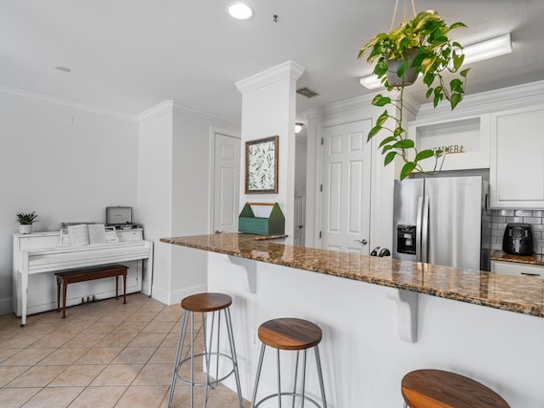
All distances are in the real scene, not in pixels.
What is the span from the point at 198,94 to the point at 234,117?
0.94 m

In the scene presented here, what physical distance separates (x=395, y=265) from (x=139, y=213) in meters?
3.98

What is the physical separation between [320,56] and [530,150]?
213 centimetres

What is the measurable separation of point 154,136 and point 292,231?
257cm

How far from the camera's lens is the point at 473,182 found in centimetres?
269

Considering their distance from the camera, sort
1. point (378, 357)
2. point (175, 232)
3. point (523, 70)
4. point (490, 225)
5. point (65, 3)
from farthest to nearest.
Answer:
point (175, 232) → point (490, 225) → point (523, 70) → point (65, 3) → point (378, 357)

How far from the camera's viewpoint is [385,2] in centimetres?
183

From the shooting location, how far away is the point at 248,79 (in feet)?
9.72

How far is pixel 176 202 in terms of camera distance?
12.7 feet

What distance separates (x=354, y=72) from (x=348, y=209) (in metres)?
1.51

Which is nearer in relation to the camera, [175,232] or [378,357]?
[378,357]

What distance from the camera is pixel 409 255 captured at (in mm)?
2963

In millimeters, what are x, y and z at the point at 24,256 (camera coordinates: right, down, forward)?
(-2536, 539, 3197)

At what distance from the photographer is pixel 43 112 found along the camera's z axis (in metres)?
3.76

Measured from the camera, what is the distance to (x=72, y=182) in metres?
3.98

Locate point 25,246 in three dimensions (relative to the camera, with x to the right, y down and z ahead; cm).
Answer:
(-271, 47, 343)

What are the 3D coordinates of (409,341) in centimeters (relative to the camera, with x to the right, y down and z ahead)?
(59, 59, 130)

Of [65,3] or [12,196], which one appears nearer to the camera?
[65,3]

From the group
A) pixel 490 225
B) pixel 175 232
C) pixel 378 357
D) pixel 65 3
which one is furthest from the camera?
pixel 175 232

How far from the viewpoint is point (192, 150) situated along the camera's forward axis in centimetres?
405

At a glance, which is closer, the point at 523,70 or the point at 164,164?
the point at 523,70

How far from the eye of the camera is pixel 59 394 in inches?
83.4

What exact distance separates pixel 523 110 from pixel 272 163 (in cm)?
241
